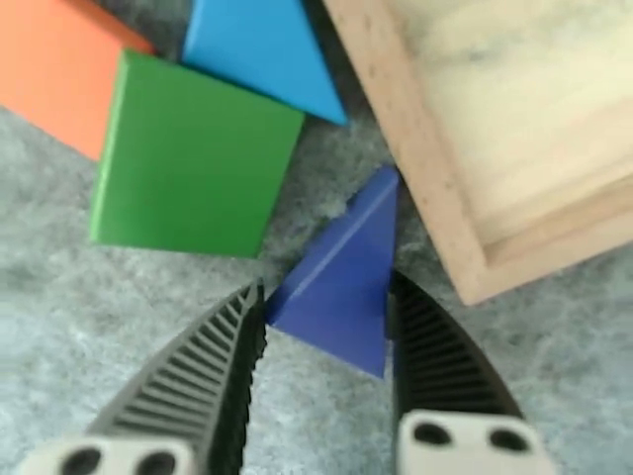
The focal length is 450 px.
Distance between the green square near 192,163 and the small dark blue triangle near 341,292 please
~1.9 in
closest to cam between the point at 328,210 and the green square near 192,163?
the green square near 192,163
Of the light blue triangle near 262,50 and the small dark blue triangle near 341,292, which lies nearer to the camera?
the light blue triangle
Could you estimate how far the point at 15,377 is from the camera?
~5.5 in
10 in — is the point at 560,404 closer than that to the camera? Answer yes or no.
yes
